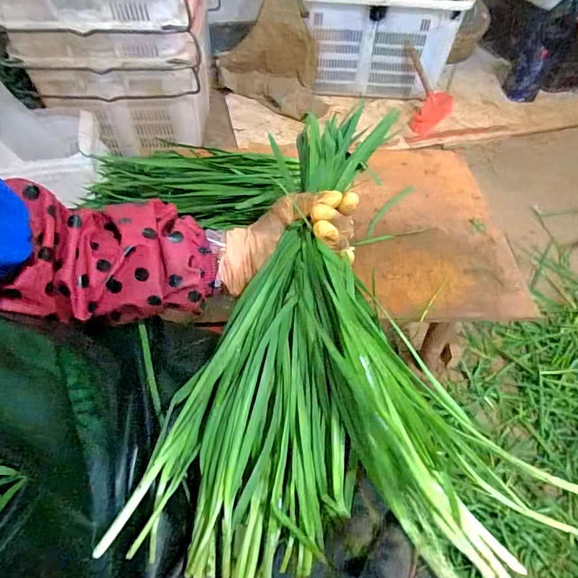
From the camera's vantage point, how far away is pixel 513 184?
125.5cm

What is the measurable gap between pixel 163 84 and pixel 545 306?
1.113m

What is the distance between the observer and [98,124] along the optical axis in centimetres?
114.1

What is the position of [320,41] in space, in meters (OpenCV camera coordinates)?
(0.111, -0.856, 1.365)

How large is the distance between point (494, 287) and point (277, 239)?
380mm

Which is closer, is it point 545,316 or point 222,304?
point 222,304

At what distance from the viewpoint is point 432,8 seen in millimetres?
1261

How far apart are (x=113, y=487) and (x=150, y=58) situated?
3.379ft

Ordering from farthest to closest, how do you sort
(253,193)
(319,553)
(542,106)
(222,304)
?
(542,106)
(253,193)
(222,304)
(319,553)

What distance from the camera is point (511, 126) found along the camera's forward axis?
1.415 metres

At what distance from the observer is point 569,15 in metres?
1.437

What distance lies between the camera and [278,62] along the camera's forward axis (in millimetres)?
1456

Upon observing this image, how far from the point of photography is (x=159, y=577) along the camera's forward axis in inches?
12.05

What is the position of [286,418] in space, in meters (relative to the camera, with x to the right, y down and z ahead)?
(-0.002, 0.097, 0.306)

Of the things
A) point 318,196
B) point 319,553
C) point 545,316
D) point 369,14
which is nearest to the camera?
point 319,553

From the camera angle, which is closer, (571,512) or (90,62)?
(571,512)

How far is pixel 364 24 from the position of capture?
131.5 cm

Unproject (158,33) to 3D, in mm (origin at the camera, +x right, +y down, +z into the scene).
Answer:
(-308, -606, 945)

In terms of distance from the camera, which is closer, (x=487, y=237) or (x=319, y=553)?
(x=319, y=553)

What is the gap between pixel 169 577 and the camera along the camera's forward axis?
0.309 metres

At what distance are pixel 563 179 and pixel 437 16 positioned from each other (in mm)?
664

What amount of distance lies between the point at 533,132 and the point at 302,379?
1524mm

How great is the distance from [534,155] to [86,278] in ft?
4.848
